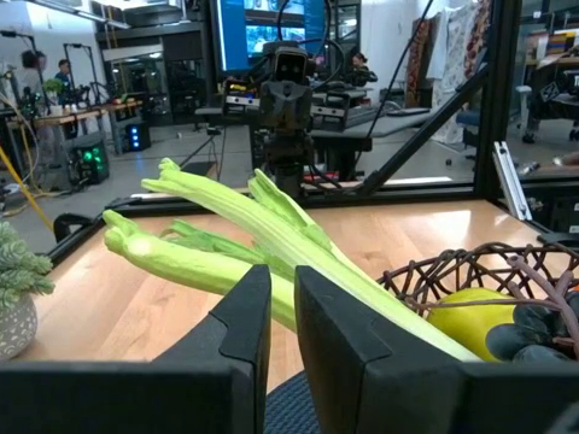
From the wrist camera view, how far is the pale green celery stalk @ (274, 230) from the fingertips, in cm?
About 8.3 cm.

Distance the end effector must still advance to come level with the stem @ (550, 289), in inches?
About 2.1 in.

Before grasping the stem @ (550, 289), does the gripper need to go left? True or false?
False.

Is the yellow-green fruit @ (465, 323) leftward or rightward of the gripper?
Right.

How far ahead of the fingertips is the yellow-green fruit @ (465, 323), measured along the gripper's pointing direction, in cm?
About 7.4 cm.

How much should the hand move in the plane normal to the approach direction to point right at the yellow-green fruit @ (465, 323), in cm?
Right 10.2 cm, down 6.3 cm.

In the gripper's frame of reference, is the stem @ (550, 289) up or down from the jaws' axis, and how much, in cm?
Down 3.1 cm.

